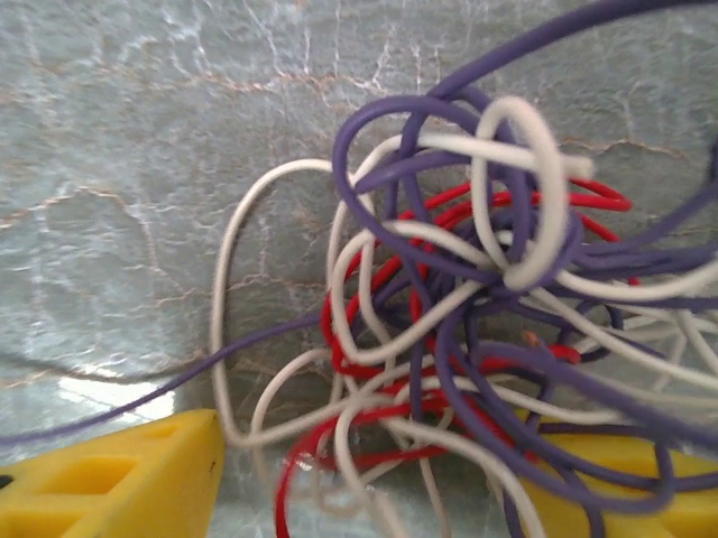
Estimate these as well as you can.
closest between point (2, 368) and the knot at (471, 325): the knot at (471, 325)
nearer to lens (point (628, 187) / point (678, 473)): point (678, 473)
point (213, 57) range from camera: 8.6 centimetres
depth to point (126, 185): 9.0 centimetres
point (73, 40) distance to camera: 8.7 centimetres
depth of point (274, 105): 8.7 centimetres
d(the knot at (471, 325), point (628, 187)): 4.6 centimetres
